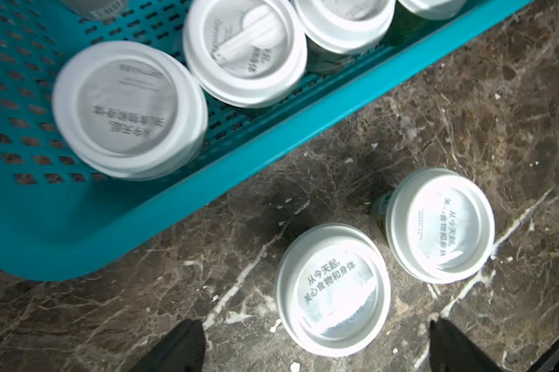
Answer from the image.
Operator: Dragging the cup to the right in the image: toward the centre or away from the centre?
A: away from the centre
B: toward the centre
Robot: A
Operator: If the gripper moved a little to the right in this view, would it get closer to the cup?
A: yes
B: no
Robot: A
